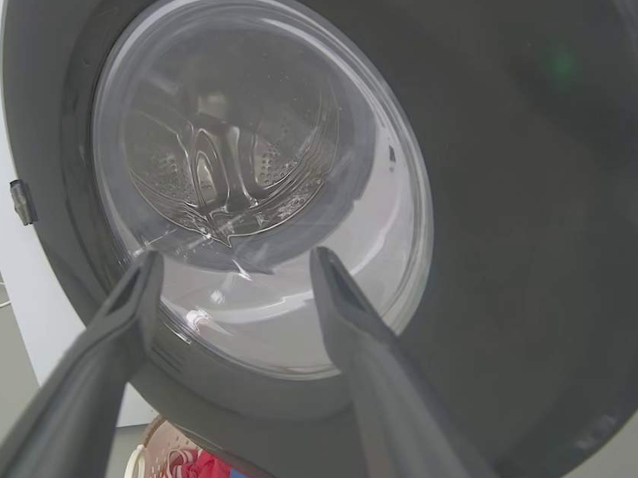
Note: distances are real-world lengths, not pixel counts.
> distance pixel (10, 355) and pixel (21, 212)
Around 57cm
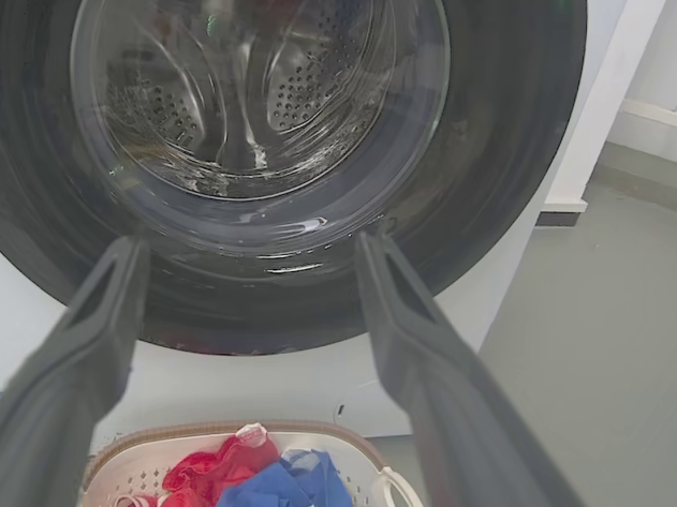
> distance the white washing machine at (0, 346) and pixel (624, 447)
Around 85cm
